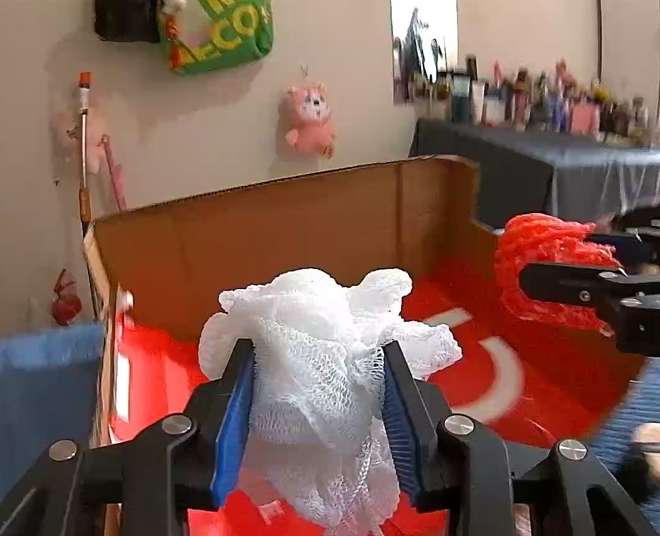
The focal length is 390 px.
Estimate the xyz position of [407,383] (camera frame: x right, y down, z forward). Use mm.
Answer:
(19, 28, 89)

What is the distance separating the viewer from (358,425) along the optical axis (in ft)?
0.329

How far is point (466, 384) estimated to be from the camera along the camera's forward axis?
291 millimetres

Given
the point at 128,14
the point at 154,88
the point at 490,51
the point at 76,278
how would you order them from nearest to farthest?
the point at 128,14 → the point at 154,88 → the point at 76,278 → the point at 490,51

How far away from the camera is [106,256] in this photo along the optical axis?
11.08 inches

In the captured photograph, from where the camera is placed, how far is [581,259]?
0.163m

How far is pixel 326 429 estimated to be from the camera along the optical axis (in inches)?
3.79

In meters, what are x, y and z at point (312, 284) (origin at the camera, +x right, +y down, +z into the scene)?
(-0.005, 0.005, 0.117)

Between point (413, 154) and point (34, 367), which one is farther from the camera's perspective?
point (413, 154)

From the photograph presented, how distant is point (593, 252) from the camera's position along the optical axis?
0.162 metres

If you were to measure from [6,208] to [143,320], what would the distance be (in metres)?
1.192

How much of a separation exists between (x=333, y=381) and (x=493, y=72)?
166.2cm

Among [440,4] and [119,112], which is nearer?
[119,112]

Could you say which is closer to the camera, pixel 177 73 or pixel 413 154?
pixel 177 73

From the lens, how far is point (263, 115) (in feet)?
3.860

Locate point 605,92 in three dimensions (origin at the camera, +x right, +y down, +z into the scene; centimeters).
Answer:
(132.7, -81.3, 136.8)

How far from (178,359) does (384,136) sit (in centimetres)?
122.5

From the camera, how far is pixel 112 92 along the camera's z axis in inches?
38.15

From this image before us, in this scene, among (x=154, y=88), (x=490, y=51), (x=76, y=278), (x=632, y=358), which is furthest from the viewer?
(x=490, y=51)

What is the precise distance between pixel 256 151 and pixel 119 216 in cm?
101.5

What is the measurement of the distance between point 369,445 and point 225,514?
6.22 inches

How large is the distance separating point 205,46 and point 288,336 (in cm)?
106.1

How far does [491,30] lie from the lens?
1.275m
